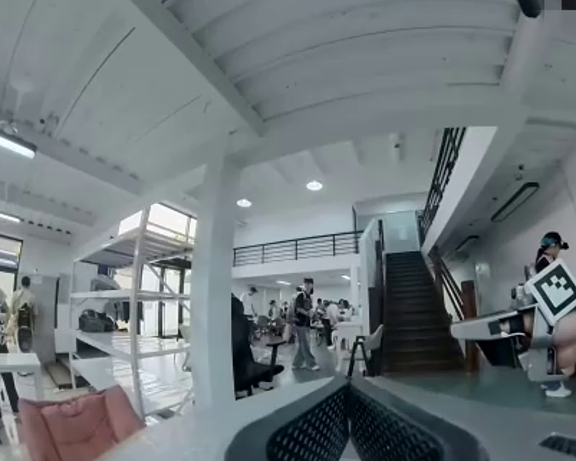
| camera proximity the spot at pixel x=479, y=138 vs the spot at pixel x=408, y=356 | The spot at pixel x=479, y=138. |
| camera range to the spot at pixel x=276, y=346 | 1.89 meters. |
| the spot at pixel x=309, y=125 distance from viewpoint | 1.70 meters. |
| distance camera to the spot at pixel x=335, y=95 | 1.61 meters. |
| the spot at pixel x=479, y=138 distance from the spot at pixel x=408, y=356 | 3.07 meters. |
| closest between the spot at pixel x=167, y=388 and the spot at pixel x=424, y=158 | The spot at pixel x=167, y=388. |
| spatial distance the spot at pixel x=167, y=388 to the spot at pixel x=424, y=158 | 8.67 meters. |
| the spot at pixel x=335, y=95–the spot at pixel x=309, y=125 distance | 0.32 meters. |
